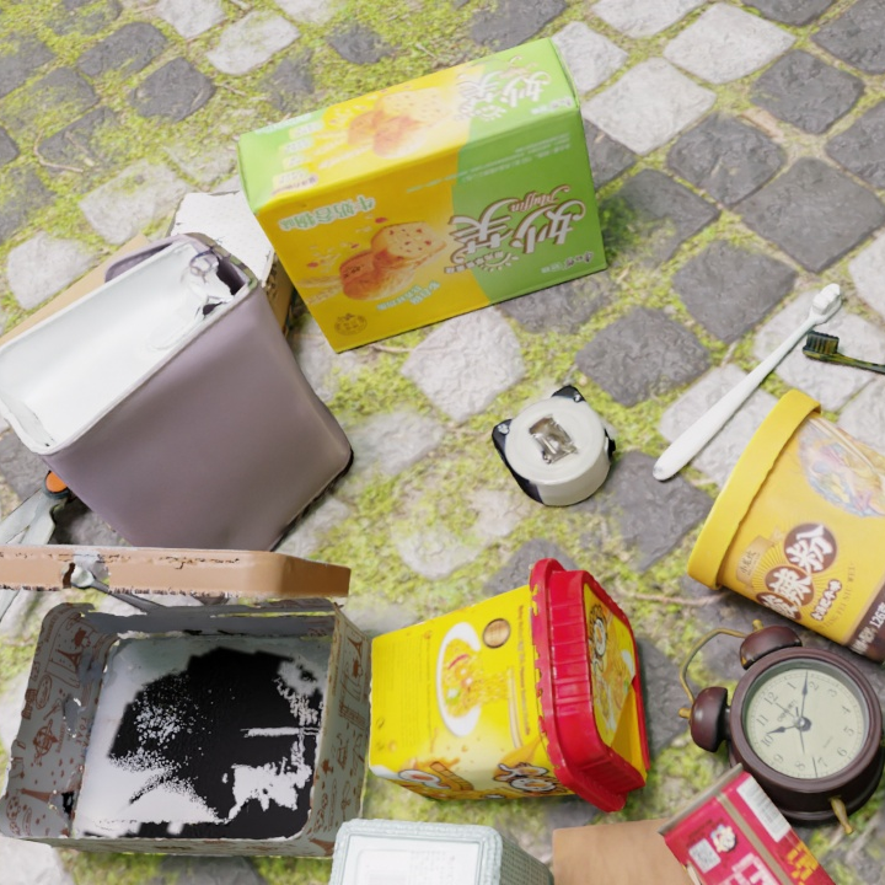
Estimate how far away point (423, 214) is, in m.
0.707
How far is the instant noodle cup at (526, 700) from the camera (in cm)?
59.4
